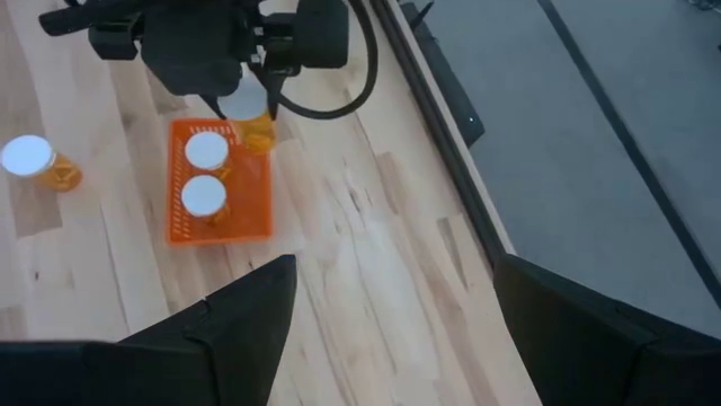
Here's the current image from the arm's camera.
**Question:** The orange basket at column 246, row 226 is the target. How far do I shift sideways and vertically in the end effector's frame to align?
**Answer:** left by 0.157 metres, then down by 0.131 metres

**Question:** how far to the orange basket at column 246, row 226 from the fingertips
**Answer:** 0.384 metres

